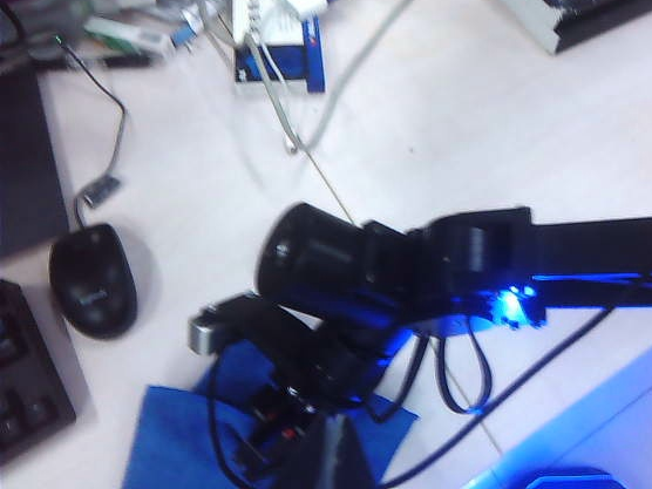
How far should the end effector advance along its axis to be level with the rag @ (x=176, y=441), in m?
0.207 m along the approach axis.

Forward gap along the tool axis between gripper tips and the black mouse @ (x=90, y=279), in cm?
The black mouse @ (x=90, y=279): 30.1 cm.

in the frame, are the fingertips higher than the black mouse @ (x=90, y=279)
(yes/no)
No.

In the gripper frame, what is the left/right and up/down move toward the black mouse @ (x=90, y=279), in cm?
Move 24.3 cm left and 19.3 cm down.

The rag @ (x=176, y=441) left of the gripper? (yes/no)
yes

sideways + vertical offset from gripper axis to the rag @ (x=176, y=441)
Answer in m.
You'd move 0.153 m left and 0.276 m down.

